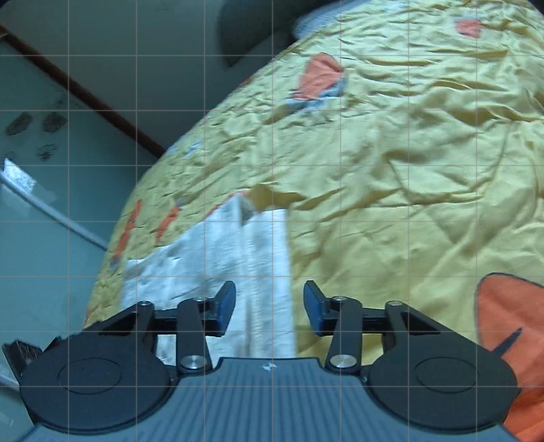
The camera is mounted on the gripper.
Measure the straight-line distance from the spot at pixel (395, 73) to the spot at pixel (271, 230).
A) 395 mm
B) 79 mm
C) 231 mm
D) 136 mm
C
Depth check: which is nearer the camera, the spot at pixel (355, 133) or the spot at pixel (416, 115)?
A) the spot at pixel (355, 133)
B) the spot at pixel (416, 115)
B
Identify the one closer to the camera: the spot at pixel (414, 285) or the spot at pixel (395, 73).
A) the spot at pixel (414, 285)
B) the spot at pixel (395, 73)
A
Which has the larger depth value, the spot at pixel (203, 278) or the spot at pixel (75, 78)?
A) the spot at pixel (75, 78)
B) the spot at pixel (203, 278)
A
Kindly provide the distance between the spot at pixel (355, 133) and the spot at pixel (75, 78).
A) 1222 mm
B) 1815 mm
B
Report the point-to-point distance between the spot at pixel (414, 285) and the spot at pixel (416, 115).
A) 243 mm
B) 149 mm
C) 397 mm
B
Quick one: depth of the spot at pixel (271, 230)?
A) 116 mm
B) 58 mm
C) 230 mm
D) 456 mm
C
